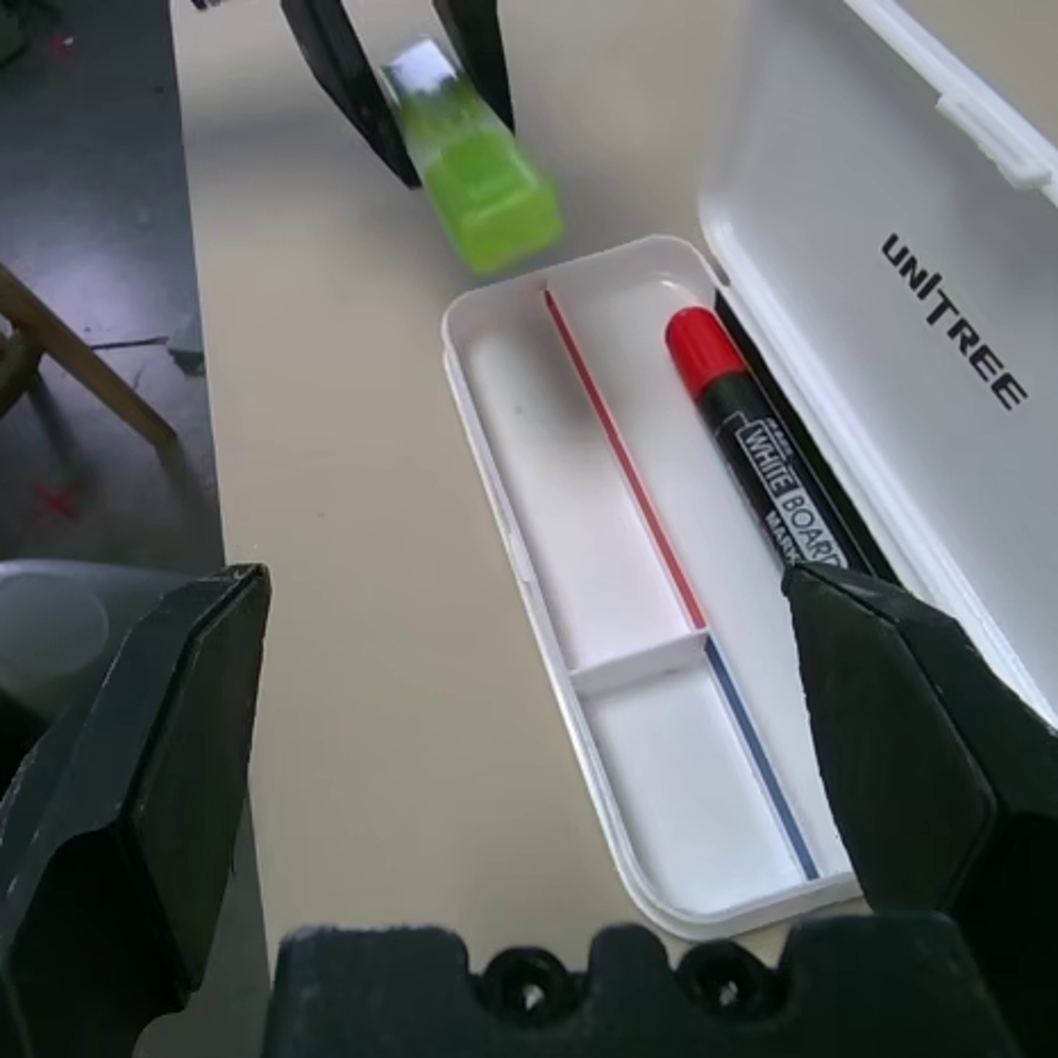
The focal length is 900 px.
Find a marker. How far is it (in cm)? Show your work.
Location: (784, 498)
Edge pixels: (730, 466), (787, 433)
Apparent size = √((787 − 730)² + (466 − 433)²) = 66 px
Real size ≈ 1.7 cm
Depth = focal length × real size / apparent size = 900 × 1.7 / 66 = 23.2 cm
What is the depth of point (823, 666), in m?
0.110
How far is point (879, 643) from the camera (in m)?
0.097
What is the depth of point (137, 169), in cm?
167.0
